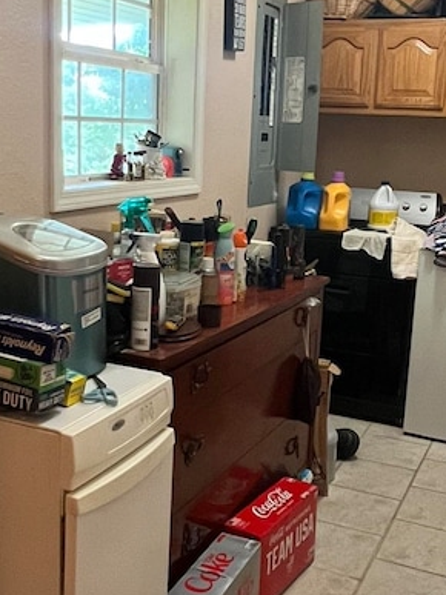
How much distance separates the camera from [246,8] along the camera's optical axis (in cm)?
326

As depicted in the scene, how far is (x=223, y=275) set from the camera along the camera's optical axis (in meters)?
2.33

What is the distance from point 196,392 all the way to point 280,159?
2.00 m

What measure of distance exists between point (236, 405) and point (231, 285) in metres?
0.37

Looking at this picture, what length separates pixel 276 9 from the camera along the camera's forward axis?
3.57m

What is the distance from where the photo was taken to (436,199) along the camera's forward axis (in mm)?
3900

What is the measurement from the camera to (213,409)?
2143mm

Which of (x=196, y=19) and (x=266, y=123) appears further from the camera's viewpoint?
(x=266, y=123)

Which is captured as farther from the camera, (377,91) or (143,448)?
(377,91)

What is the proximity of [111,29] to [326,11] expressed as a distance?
1606 mm

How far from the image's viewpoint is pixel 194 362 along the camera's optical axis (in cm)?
199

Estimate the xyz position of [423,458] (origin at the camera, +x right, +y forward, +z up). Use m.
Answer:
(0.92, 3.50, -0.74)

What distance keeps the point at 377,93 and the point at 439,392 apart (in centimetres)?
155

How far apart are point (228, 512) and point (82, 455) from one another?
105 cm

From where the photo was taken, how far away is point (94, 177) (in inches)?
102

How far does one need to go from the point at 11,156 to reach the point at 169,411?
33.6 inches

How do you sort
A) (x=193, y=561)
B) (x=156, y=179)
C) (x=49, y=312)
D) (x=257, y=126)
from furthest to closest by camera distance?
1. (x=257, y=126)
2. (x=156, y=179)
3. (x=193, y=561)
4. (x=49, y=312)

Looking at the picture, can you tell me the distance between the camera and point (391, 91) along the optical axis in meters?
3.87

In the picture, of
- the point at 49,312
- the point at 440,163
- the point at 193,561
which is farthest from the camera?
the point at 440,163

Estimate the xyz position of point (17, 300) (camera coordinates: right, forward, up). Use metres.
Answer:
(-0.43, 1.57, -0.01)

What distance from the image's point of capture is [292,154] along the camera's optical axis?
12.3 feet

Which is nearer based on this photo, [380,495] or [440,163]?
[380,495]

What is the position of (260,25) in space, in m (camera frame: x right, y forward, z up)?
(0.17, 3.43, 1.24)
